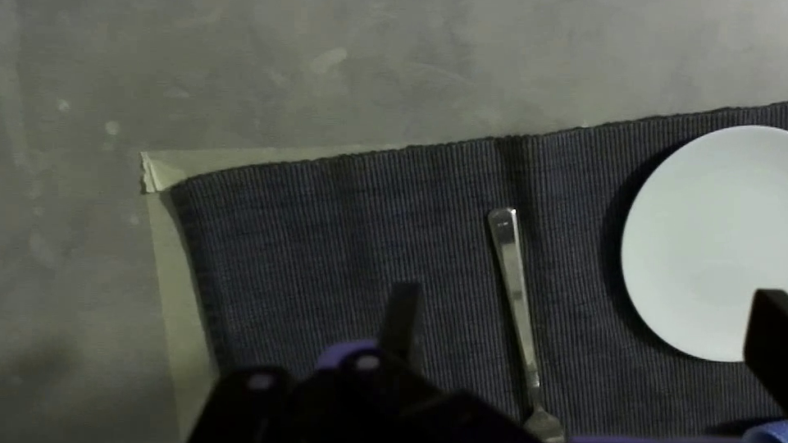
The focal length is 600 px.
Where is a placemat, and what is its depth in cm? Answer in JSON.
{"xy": [308, 231], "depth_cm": 35.2}
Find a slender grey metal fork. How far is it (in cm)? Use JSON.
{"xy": [508, 256], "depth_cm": 35.4}
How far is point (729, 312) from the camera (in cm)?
35.8
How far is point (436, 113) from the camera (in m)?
0.345
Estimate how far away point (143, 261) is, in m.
0.356
